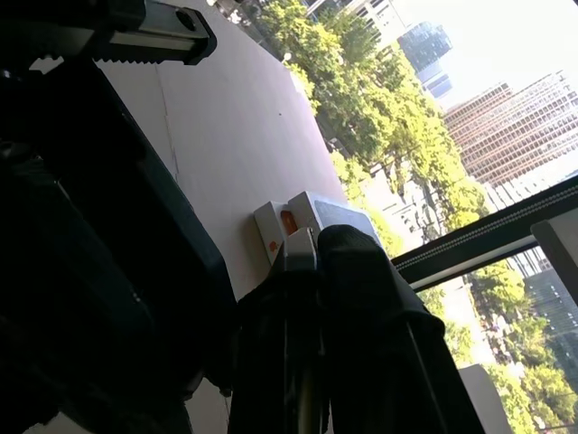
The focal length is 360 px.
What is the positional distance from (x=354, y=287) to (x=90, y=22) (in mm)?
77

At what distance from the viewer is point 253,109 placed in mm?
522

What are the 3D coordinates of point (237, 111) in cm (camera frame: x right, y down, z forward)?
(-6.2, -14.0, 47.4)

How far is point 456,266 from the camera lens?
2.288 ft

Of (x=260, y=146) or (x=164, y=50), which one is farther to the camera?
(x=260, y=146)

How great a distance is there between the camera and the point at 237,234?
0.334 metres

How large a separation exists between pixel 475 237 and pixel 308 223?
47.0 cm

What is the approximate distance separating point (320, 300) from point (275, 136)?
491 millimetres

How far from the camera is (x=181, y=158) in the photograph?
0.324m

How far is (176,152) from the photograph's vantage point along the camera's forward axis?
32.2 cm

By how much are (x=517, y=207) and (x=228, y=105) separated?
545 mm

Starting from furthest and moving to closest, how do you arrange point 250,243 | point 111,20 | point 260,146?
point 260,146 > point 250,243 > point 111,20

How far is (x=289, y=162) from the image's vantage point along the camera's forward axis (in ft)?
1.724

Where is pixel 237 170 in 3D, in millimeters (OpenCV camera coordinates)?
(-52, -51, 390)

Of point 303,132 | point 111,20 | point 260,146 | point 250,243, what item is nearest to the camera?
point 111,20

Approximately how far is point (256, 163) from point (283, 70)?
1.320 feet

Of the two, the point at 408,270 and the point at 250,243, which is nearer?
the point at 250,243

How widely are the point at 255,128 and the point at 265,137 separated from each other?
0.75 inches

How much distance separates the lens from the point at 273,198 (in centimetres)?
42.1

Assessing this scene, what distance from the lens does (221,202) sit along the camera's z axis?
0.337 metres

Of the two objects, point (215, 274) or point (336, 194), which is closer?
point (215, 274)

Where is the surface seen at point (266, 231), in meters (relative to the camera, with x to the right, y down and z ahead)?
(-0.018, 0.014, 0.358)

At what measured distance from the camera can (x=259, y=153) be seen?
1.504 ft
